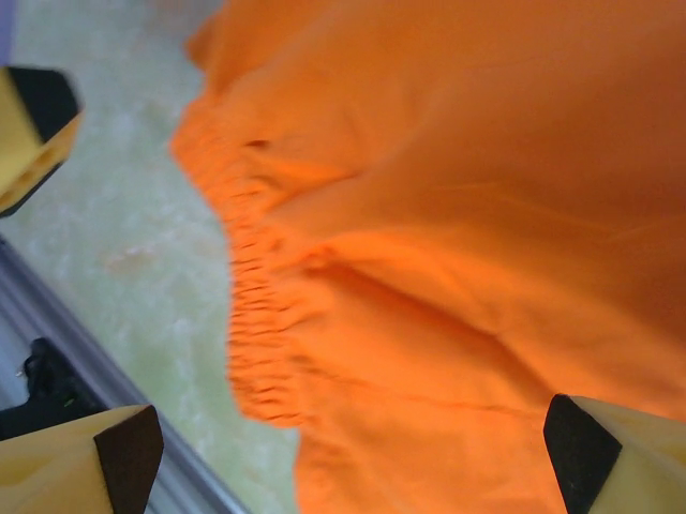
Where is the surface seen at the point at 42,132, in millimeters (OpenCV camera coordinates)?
(-112, -46, 152)

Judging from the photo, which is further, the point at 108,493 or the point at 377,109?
the point at 377,109

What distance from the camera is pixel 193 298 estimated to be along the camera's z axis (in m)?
0.285

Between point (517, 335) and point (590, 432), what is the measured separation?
58mm

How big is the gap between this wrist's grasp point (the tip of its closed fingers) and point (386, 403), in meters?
0.068

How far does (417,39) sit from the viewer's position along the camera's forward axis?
142 mm

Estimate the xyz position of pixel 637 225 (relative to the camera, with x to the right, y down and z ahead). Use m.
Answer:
(0.084, -0.009, 0.119)

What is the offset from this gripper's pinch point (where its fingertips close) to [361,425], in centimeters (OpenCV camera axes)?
(0.4, 3.0, 7.1)

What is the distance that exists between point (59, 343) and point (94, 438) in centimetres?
41.3

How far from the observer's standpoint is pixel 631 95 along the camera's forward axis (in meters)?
0.116

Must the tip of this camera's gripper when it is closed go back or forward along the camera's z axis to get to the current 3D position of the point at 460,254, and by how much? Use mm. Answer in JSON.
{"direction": "forward", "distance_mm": 43}

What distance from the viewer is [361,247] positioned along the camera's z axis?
0.153m

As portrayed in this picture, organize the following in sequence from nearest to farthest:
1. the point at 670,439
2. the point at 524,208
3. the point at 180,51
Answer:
the point at 670,439, the point at 524,208, the point at 180,51

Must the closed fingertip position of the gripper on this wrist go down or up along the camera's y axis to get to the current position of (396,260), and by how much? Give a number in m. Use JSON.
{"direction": "up", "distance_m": 0.035}

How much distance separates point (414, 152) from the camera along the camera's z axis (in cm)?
13.8

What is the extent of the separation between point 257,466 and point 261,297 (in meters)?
0.135

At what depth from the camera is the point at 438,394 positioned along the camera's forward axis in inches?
5.66

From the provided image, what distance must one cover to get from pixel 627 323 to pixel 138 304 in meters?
0.317

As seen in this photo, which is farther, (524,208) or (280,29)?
(280,29)

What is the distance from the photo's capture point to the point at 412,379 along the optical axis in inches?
5.79

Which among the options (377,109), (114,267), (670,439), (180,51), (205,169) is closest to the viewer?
(670,439)

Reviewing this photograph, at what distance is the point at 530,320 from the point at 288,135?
0.114m

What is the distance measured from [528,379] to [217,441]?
0.226 metres

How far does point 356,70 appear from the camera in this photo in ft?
0.503

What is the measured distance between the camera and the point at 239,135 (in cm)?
18.1

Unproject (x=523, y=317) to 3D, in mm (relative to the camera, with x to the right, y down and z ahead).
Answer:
(57, 19, 132)

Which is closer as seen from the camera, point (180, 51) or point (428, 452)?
point (428, 452)
